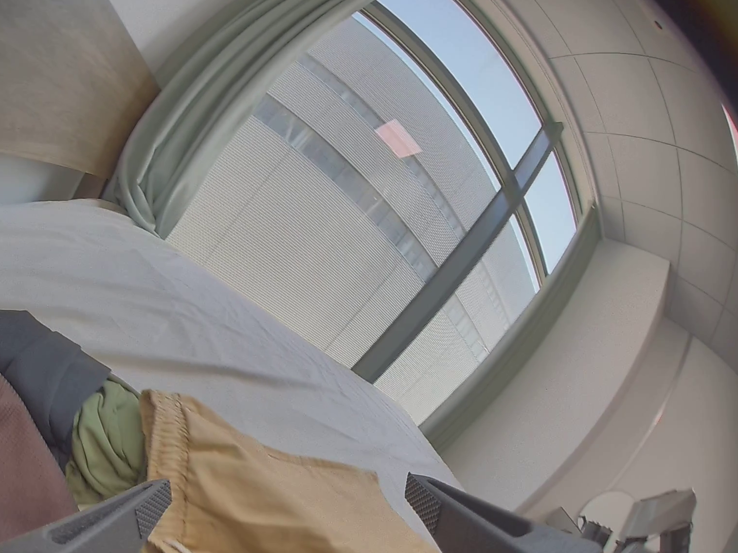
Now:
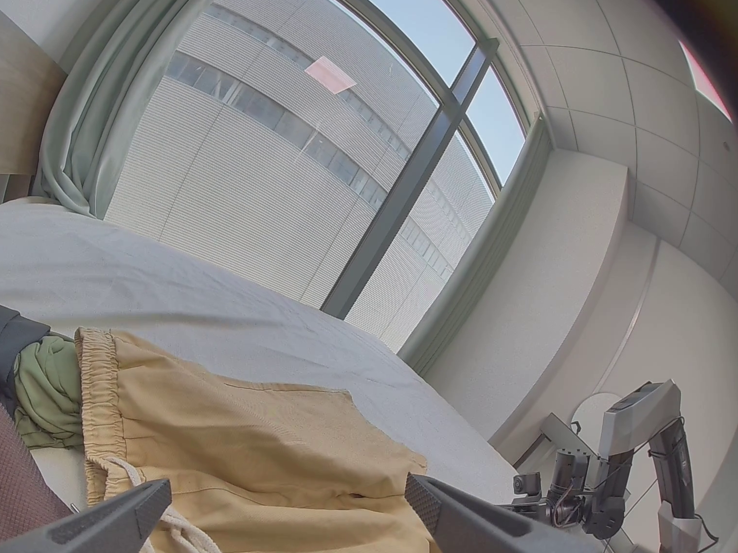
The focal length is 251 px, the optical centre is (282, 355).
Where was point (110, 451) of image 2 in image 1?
[169, 533]
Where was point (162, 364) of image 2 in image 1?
[234, 452]
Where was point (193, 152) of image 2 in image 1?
[263, 196]
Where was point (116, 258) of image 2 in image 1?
[175, 289]
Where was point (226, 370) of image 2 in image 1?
[270, 438]
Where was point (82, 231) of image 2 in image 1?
[145, 249]
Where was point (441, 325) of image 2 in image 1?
[467, 404]
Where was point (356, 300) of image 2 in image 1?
[389, 367]
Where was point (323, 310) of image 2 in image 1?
[355, 371]
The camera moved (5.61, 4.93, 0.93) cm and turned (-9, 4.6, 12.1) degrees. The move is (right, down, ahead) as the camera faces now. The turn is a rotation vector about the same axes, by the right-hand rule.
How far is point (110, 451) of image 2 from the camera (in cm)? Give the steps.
Same point in image 1: (169, 533)
Lens distortion: too large to triangulate
Depth by eye ≈ 15.1 cm
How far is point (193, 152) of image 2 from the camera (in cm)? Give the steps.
Same point in image 1: (263, 196)
Lens distortion: too large to triangulate
Depth by eye ≈ 84.5 cm
